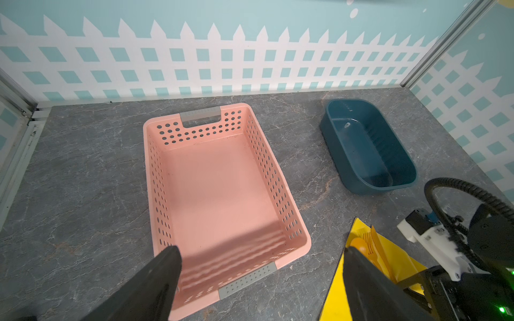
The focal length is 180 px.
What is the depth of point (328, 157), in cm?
46.4
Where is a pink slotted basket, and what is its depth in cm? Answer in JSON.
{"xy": [223, 210], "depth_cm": 35.4}
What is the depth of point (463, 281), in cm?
24.0
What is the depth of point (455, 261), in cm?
25.0
